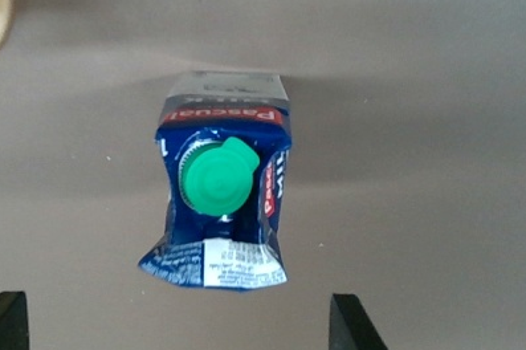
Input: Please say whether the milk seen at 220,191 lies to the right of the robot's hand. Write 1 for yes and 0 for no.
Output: 1
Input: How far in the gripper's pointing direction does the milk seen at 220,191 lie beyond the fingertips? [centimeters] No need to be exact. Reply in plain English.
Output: The approach depth from the fingertips to the milk seen at 220,191 is about 6 cm.
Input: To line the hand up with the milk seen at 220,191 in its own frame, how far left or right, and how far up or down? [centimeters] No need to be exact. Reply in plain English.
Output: The in-plane displacement from the gripper axis to the milk seen at 220,191 amounts to 1 cm to the right and 3 cm up.
